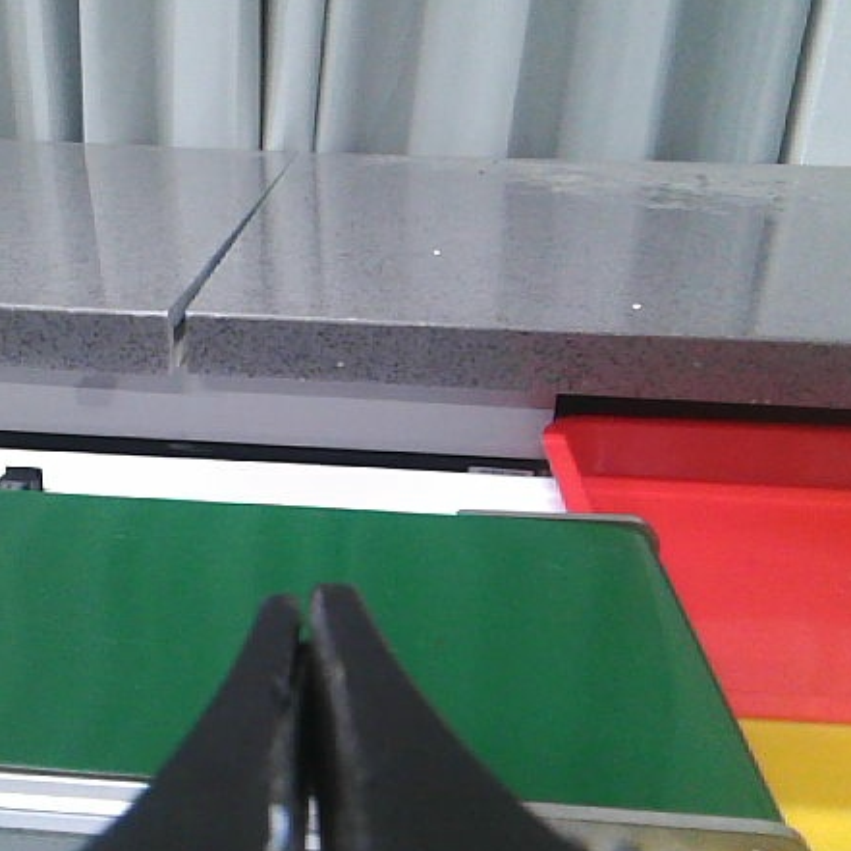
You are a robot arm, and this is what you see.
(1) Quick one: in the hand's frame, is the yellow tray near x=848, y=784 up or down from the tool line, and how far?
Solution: Down 17 cm.
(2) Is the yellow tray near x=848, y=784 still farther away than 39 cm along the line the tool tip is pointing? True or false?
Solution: False.
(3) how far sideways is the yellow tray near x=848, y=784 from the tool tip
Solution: Right 19 cm.
